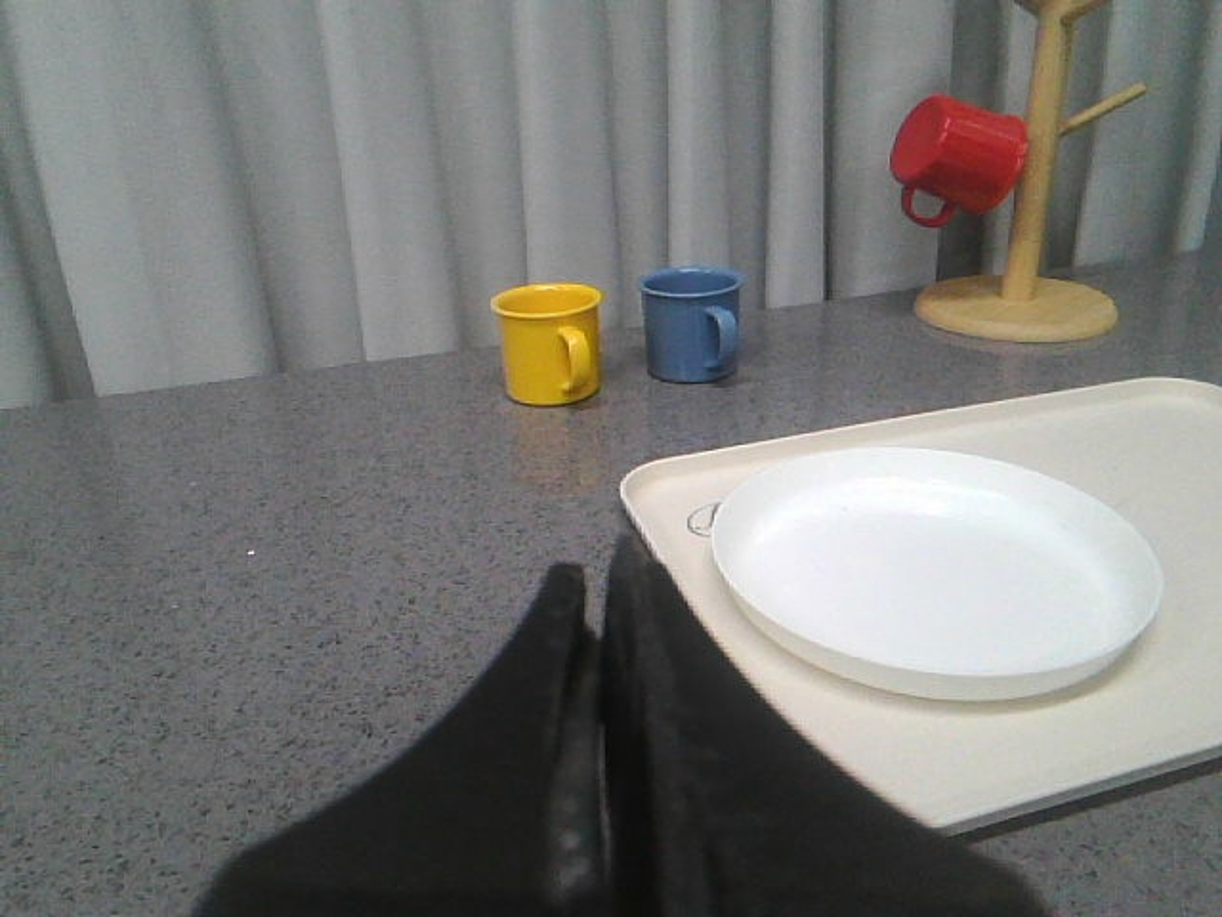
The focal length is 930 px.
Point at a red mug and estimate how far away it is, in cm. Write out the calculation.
Location: (961, 153)
Edge pixels: (938, 225), (973, 106)
Size in pixels = sqrt((973 - 938)**2 + (225 - 106)**2) = 124 px
Real size ~ 8.8 cm
Depth = focal length * real size / size in pixels = 930 * 8.8 / 124 = 66.0 cm
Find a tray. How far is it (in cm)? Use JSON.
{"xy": [1135, 444], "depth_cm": 53.5}
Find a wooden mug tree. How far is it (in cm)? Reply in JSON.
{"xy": [1020, 304], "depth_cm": 75.8}
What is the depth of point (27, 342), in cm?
68.8
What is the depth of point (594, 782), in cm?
8.2
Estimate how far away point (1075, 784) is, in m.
0.298
